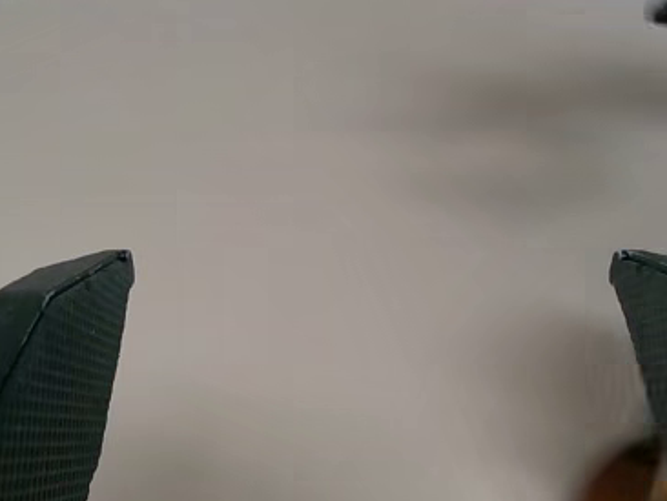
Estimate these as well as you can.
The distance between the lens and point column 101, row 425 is 9 centimetres.
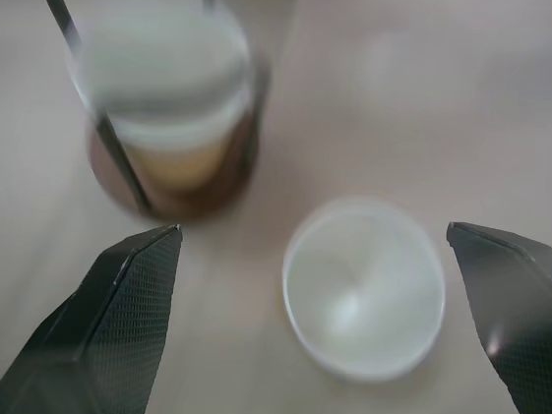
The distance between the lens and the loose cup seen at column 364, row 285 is 25 centimetres.
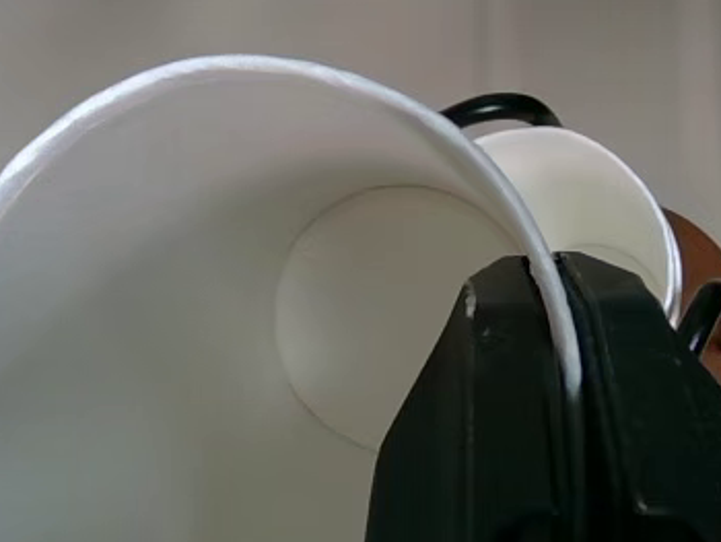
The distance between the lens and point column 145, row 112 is 9 centimetres.
